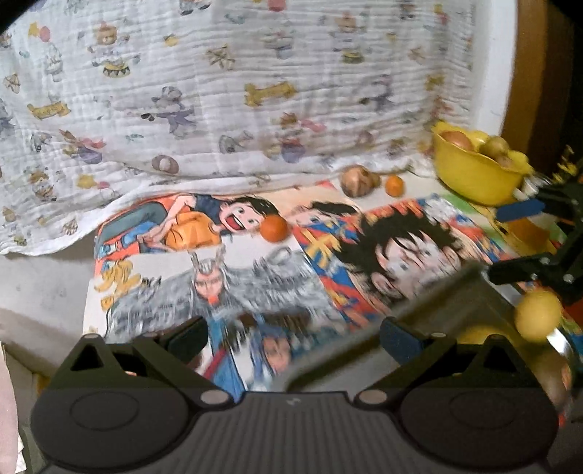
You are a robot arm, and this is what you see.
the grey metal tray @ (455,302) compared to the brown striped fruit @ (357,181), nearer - the grey metal tray
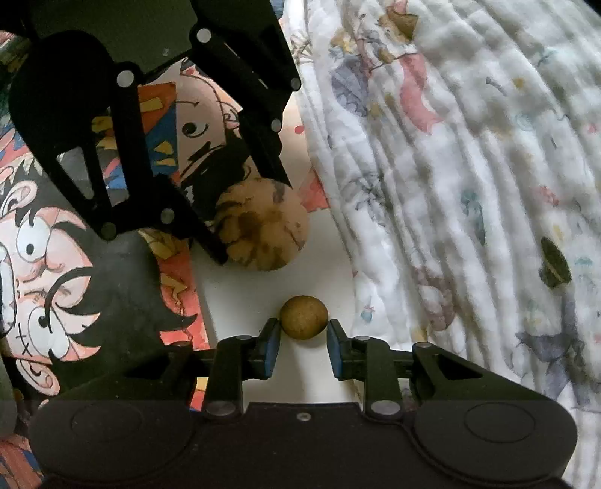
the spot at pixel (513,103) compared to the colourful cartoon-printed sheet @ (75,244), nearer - the spot at pixel (513,103)
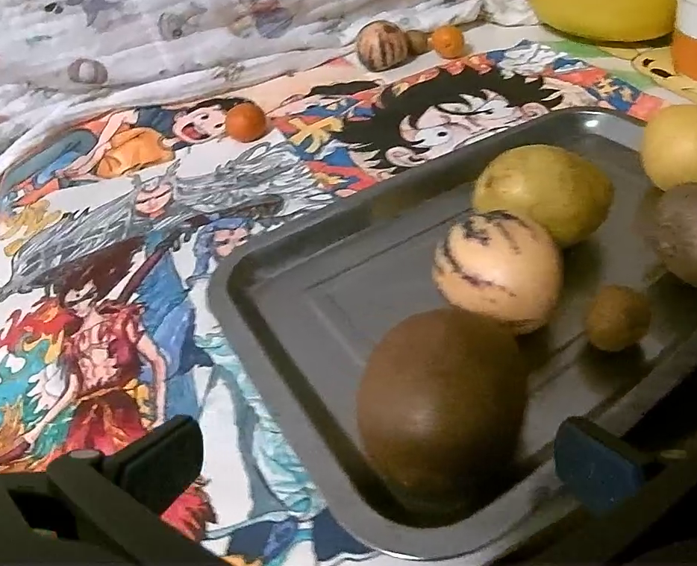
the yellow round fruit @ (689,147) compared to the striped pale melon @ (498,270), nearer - the striped pale melon
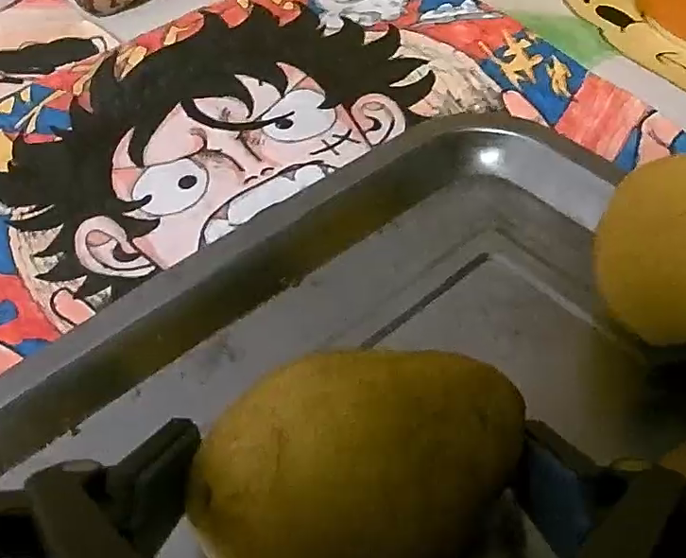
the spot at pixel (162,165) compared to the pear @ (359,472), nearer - the pear @ (359,472)
